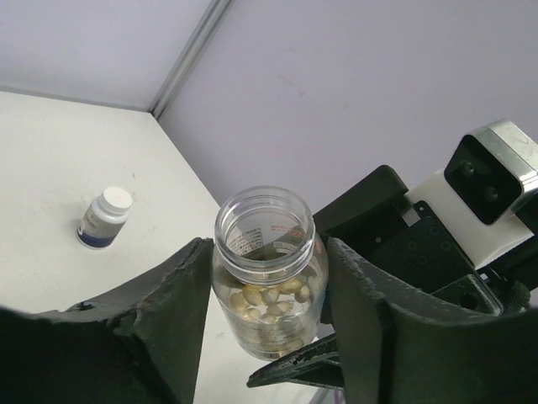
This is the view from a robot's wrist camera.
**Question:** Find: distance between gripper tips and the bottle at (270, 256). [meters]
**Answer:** ~0.023 m

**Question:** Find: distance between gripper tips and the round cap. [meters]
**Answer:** ~0.347 m

